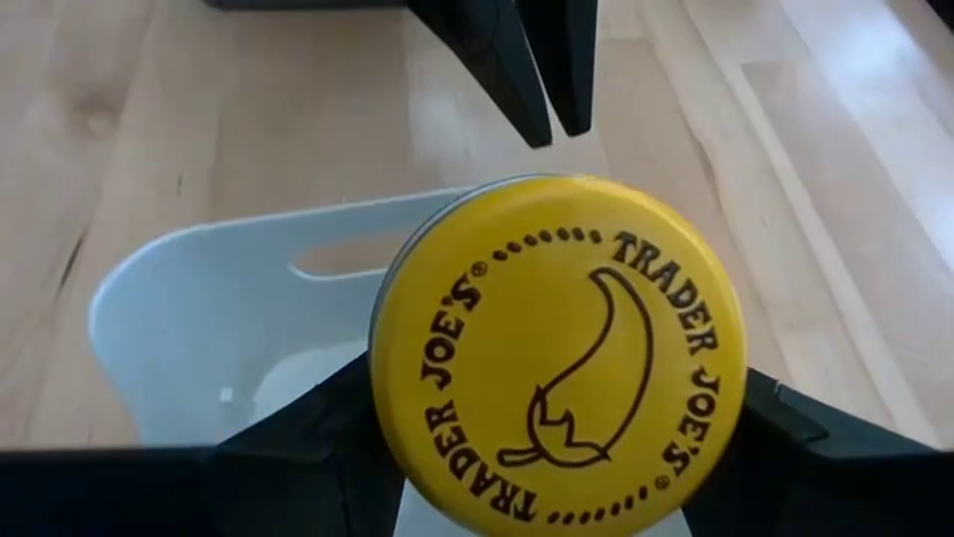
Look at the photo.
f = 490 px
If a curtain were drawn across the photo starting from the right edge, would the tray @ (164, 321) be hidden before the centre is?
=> no
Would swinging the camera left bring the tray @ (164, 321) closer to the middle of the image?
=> yes
